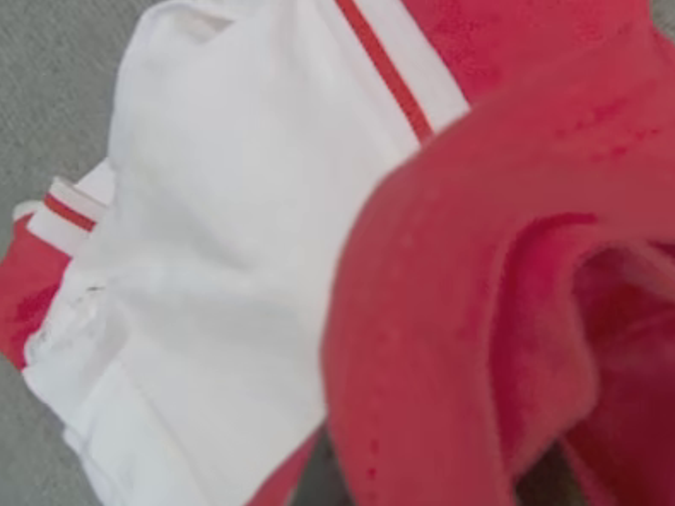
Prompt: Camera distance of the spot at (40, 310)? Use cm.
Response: About 22.2 cm from the camera.

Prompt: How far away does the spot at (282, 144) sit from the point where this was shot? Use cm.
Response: About 18.4 cm from the camera.

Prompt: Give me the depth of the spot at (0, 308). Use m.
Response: It's about 0.229 m away.

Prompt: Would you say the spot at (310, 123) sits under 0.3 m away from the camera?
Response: Yes.

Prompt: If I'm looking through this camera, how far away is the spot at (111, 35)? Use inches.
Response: It's 9.0 in away.

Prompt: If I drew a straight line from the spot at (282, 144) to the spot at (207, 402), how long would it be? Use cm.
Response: They're about 5.9 cm apart.

